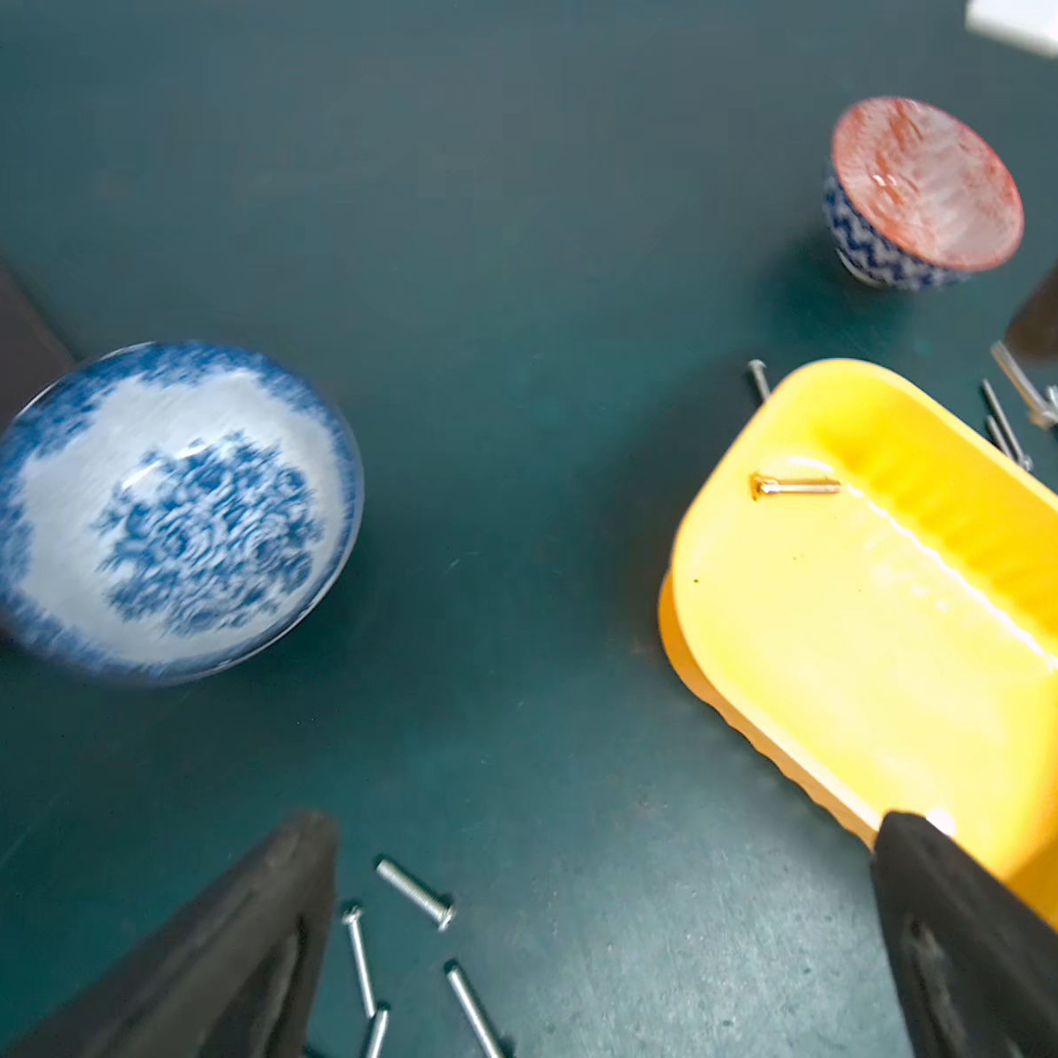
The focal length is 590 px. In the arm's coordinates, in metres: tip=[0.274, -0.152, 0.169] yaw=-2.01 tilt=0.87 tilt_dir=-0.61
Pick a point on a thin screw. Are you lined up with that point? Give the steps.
Thin screw: at (418, 894)
Spot straight below the gripper: (531, 802)
Gap right in the image ≈ -0.041 m
Gap up in the image ≈ -0.029 m
Image right, in the arm's axes = (cos(yaw), sin(yaw)) = (cos(-2.01), sin(-2.01)) = (-0.425, -0.905)
Image up, in the arm's axes = (-sin(yaw), cos(yaw)) = (0.905, -0.425)
Move = gap right · image right + gap up · image up = -0.041 · (-0.425, -0.905) + (-0.029) · (0.905, -0.425) = (-0.009, 0.049) m
Goal = tip + move = (0.274, -0.152) + (-0.009, 0.049) = (0.265, -0.103) m
Length of the move = √((-0.009)² + 0.049²) = 0.050 m
Lined up (within 0.02 m)? 0.050 ≥ 0.02, so no
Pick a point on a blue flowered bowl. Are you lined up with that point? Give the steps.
Blue flowered bowl: at (918, 196)
Spot straight below the gripper: (531, 802)
Gap right in the image ≈ 0.224 m
Gap up in the image ≈ 0.318 m
Image right, in the arm's axes = (cos(yaw), sin(yaw)) = (cos(-2.01), sin(-2.01)) = (-0.425, -0.905)
Image up, in the arm's axes = (-sin(yaw), cos(yaw)) = (0.905, -0.425)
Move = gap right · image right + gap up · image up = 0.224 · (-0.425, -0.905) + 0.318 · (0.905, -0.425) = (0.193, -0.338) m
Goal = tip + move = (0.274, -0.152) + (0.193, -0.338) = (0.467, -0.490) m
Length of the move = √(0.193² + (-0.338)²) = 0.389 m
Lined up (within 0.02 m)? 0.389 ≥ 0.02, so no
